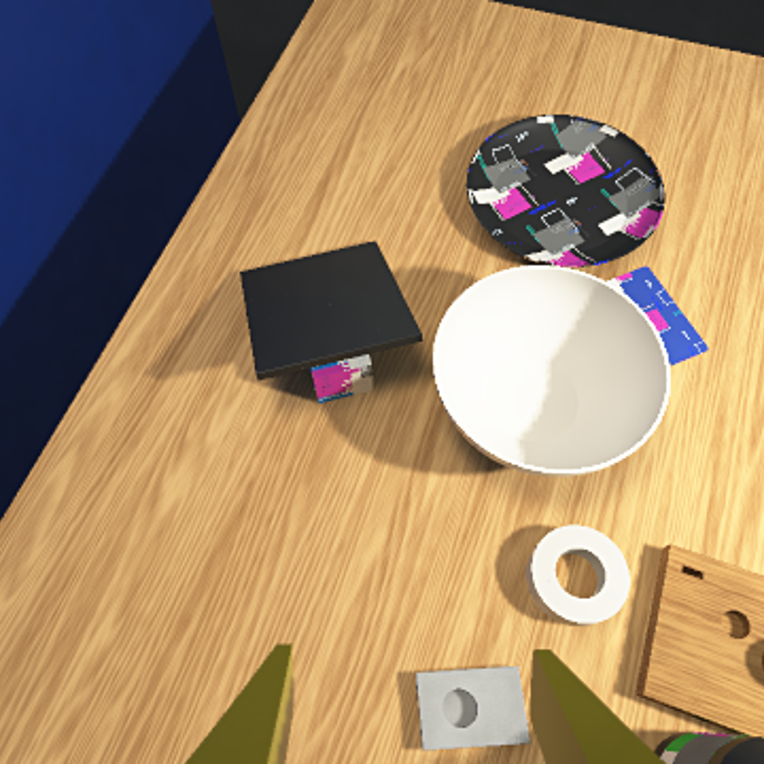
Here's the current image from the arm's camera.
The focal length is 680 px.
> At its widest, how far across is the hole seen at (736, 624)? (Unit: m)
0.017
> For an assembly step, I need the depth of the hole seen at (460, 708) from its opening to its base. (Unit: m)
0.008
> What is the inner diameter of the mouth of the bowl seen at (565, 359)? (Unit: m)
0.150
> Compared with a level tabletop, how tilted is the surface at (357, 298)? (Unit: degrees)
24
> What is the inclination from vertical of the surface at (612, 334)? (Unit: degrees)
32
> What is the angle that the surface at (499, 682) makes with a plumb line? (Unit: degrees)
90
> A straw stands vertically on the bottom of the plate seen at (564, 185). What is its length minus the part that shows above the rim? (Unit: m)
0.016
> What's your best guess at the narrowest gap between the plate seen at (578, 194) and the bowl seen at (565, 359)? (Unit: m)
0.049
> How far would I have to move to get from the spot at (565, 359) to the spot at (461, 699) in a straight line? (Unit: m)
0.251
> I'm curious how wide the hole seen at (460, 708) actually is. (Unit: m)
0.022
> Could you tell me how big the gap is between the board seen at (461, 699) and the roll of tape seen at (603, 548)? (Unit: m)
0.039
